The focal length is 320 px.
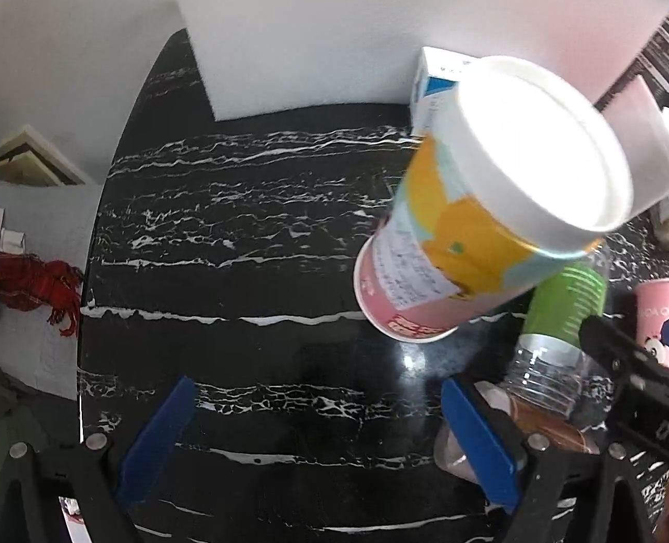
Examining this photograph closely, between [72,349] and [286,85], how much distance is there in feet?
2.077

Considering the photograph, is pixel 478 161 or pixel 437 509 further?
pixel 437 509

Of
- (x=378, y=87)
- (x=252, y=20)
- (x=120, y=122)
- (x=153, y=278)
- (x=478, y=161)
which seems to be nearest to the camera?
(x=478, y=161)

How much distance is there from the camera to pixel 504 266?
81 millimetres

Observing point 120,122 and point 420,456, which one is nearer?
point 420,456

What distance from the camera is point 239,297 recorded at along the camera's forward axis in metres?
0.218

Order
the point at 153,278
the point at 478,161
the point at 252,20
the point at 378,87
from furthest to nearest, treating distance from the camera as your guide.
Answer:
the point at 378,87, the point at 153,278, the point at 252,20, the point at 478,161

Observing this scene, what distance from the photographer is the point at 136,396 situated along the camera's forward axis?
196mm

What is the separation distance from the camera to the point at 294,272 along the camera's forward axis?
0.224 meters

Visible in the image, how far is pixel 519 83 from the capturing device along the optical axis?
67 millimetres

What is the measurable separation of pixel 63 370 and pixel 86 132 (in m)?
0.519

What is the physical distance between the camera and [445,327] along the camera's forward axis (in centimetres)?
16.9

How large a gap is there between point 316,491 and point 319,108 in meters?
0.312

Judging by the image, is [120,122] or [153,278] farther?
[120,122]

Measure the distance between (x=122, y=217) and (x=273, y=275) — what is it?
0.154 meters

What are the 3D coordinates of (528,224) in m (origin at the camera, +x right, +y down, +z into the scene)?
(0.046, -0.011, 0.064)

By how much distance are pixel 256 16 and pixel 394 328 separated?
0.782 feet

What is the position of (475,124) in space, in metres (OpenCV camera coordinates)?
(0.032, -0.034, 0.062)

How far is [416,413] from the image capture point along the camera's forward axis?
19.8 centimetres

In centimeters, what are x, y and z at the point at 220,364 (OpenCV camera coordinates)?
(-7.9, 6.5, 20.6)

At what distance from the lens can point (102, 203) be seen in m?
0.241

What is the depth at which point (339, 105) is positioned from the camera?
26.6 centimetres

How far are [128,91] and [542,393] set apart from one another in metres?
0.697
